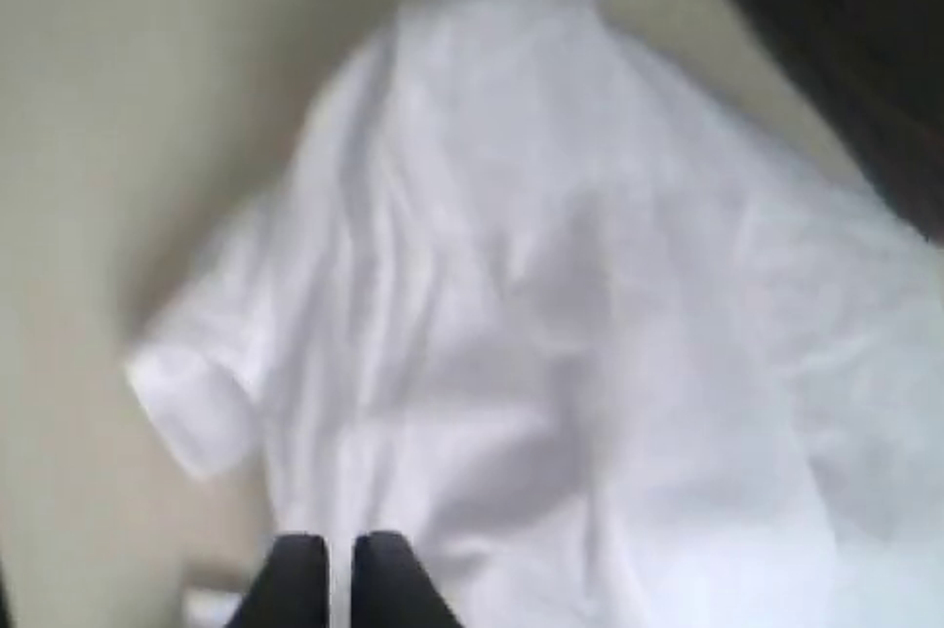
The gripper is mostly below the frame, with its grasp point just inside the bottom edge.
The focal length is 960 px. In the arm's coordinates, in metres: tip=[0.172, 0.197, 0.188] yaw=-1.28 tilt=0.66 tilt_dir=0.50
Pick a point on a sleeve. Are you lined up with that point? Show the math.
Sleeve: pixel (199, 369)
Spot straight below the gripper: (421, 621)
Gap right in the image ≈ -0.073 m
Gap up in the image ≈ 0.081 m
Image right, in the arm's axes = (cos(yaw), sin(yaw)) = (cos(-1.28), sin(-1.28)) = (0.287, -0.958)
Image up, in the arm's axes = (-sin(yaw), cos(yaw)) = (0.958, 0.287)
Move = gap right × image right + gap up × image up = -0.073 × (0.287, -0.958) + 0.081 × (0.958, 0.287) = (0.057, 0.093) m
Goal = tip + move = (0.172, 0.197) + (0.057, 0.093) = (0.229, 0.290) m
Distance to move = √(0.057² + 0.093²) = 0.109 m
Lined up (within 0.02 m)? 0.109 ≥ 0.02, so no
